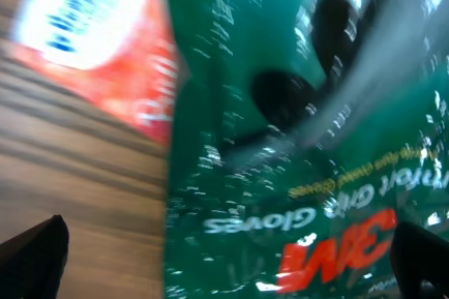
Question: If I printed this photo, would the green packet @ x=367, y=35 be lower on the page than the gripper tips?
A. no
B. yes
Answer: A.

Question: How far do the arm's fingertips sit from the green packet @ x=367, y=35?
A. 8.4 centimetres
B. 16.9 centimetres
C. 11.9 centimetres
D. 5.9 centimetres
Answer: A.

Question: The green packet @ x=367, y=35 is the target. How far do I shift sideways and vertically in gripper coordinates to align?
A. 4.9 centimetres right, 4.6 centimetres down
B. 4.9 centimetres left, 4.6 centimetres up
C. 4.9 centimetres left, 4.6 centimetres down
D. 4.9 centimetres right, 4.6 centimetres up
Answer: D.

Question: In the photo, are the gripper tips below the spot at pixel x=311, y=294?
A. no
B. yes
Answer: A.

